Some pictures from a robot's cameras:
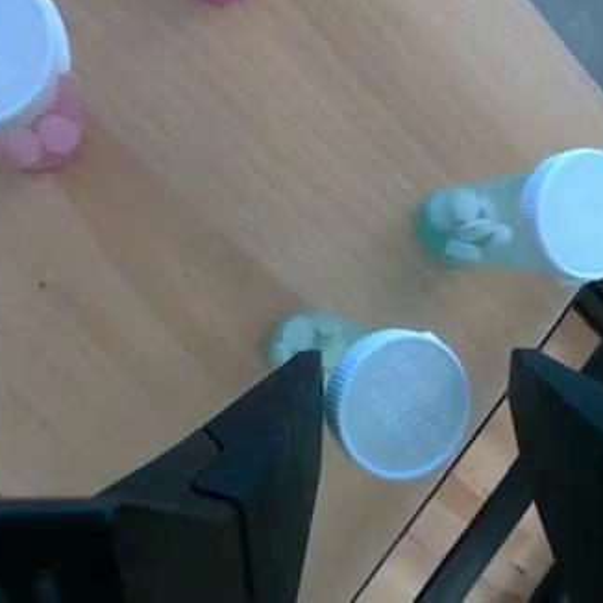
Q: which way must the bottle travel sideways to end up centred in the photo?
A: left
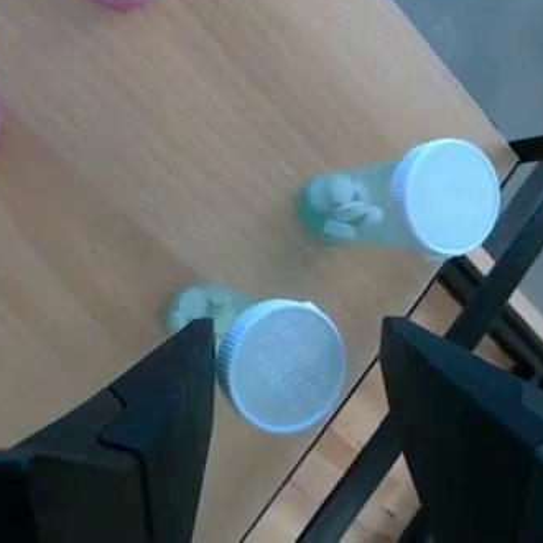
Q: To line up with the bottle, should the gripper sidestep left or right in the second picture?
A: right
